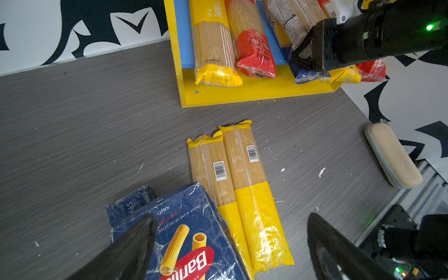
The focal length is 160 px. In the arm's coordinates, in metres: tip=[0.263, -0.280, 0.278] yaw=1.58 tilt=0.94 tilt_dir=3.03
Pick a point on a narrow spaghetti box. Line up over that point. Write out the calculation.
Narrow spaghetti box: pixel (131, 203)
Spot straight below the gripper: (208, 220)
Error right in the image ≈ -0.142 m
Error up in the image ≈ 0.025 m
Image right, in the arm's axes = (cos(yaw), sin(yaw)) = (cos(1.58), sin(1.58)) = (-0.009, 1.000)
Image up, in the arm's axes = (-sin(yaw), cos(yaw)) = (-1.000, -0.009)
Move = error right × image right + error up × image up = -0.142 × (-0.009, 1.000) + 0.025 × (-1.000, -0.009) = (-0.024, -0.142) m
New position = tip + move = (0.263, -0.280) + (-0.024, -0.142) = (0.239, -0.422) m
Length of the move = √((-0.024)² + (-0.142)²) = 0.144 m
Already lined up (within 0.02 m)? 0.144 ≥ 0.02, so no
